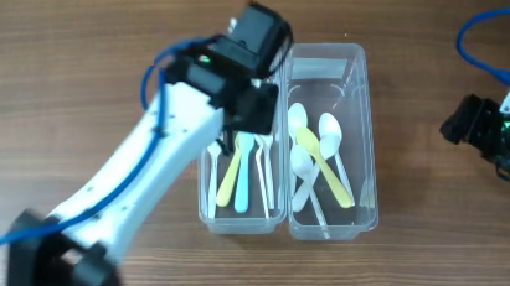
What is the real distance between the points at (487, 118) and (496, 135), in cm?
3.1
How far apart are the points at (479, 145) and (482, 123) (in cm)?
3.0
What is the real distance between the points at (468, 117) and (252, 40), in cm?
35.4
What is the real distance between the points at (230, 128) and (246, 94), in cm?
17.6
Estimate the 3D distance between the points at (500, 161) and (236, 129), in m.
0.364
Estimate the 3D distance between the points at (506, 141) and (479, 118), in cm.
5.2
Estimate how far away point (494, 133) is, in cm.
74.4
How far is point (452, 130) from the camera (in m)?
0.778
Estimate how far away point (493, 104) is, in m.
0.756
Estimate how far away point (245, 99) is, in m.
0.563
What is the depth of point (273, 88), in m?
0.717
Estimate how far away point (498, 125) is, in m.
0.741
